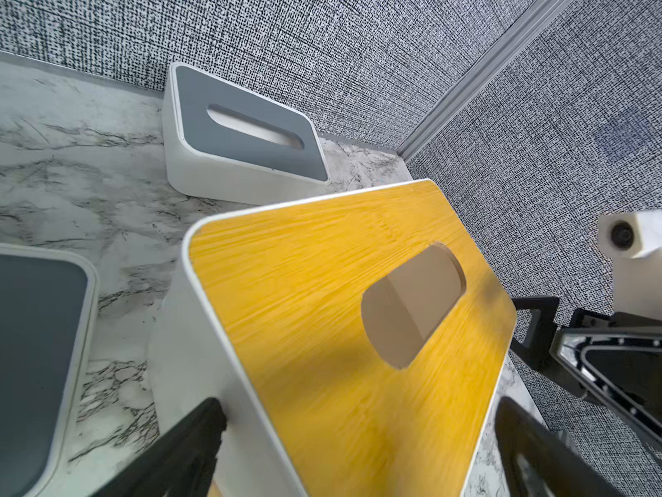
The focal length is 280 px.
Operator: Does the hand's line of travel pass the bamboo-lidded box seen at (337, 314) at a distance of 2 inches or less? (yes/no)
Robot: Yes.
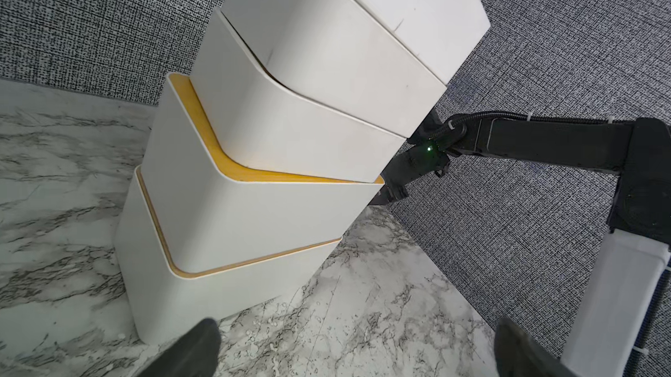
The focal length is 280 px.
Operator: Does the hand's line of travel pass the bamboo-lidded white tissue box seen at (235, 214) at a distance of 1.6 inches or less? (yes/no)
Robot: No.
